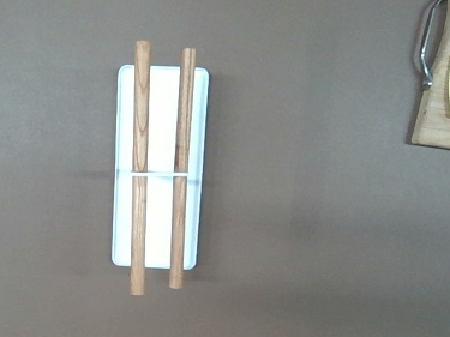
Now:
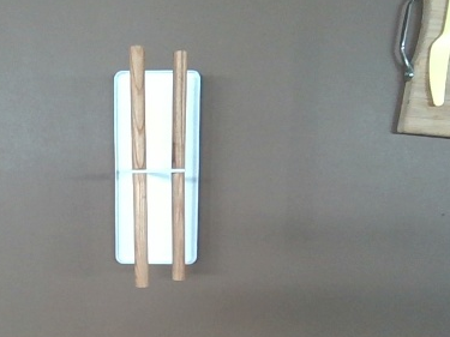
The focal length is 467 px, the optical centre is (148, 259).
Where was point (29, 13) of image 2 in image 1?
out of view
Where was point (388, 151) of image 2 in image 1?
[400, 162]
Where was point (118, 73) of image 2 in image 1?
[122, 67]
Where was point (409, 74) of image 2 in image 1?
[428, 83]
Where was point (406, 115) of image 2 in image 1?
[421, 126]
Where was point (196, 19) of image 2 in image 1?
[207, 14]
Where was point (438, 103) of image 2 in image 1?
out of view
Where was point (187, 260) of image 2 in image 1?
[186, 266]
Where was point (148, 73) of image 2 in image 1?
[153, 69]
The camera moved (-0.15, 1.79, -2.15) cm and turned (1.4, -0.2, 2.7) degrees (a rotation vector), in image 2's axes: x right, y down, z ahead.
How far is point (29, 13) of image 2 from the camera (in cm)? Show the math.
Match in image 1: out of view, so can't triangulate
Estimated depth: about 56.4 cm
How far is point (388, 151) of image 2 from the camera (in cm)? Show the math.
Match in image 1: (400, 162)
Lens distortion: small
With the camera's turn undone = (400, 162) rotated by (-1.4, 0.2, -2.7) degrees = (396, 162)
Parallax in y = 162 - 151 = 11 px
Pixels from centre = 162 - 259 = -97 px
Depth = (focal length * move down - pixels from centre * move ahead) / parallax = (467 * 1.79 - (-97) * (-2.15)) / 11 = (835.93 - 208.55) / 11 = 627.38 / 11 = 57.0 cm
